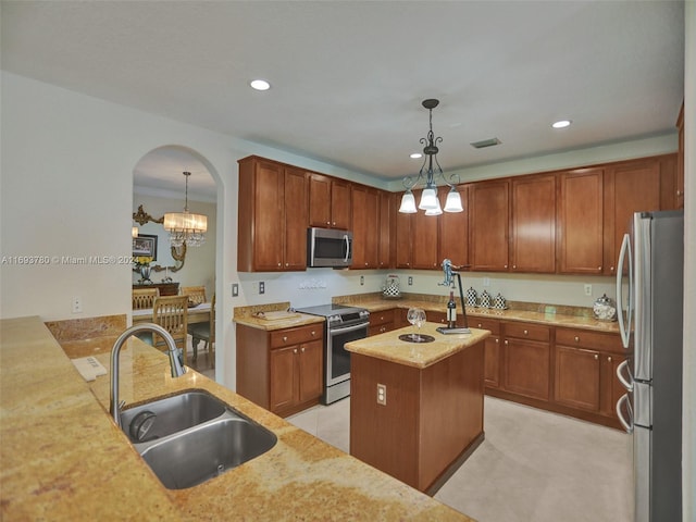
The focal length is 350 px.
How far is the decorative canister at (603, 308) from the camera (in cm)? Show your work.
Opposite edges: (604, 293), (604, 320)
True size ≈ 28.0 cm
Apparent size = 320 - 293 = 27 px
Distance from the camera = focal length · true size / apparent size = 350 · 28.0 / 27 = 363.0 cm
